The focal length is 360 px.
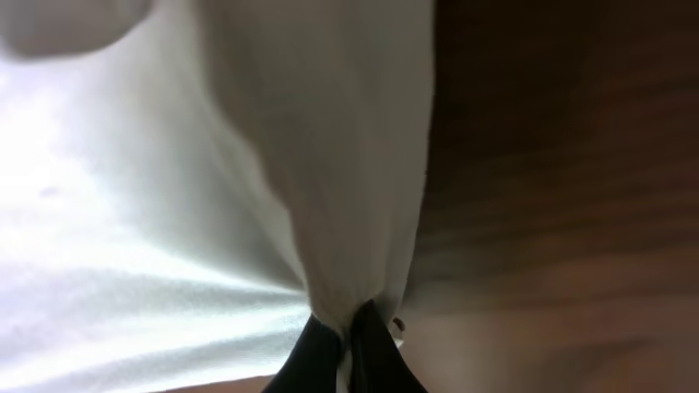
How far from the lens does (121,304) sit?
0.10m

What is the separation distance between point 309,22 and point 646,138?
0.236 ft

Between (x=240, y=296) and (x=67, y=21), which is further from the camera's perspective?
(x=240, y=296)

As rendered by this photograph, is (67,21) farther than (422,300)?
No

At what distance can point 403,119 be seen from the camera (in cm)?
7.4

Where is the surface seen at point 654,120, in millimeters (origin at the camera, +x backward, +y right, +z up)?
(-71, 62, 15)

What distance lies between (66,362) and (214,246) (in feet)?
0.25

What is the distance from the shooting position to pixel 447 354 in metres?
0.10

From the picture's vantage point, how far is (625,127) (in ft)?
0.23

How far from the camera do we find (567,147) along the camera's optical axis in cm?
7.4

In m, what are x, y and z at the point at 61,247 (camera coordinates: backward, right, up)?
(-0.094, -0.076, -0.014)

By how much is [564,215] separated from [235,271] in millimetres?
81

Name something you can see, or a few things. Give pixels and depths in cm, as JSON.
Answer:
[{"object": "cloth", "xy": [317, 164], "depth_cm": 7.9}]

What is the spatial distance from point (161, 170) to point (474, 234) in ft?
0.25

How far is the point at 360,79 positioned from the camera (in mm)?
70

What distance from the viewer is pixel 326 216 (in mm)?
84

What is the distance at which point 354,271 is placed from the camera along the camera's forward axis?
0.09 metres
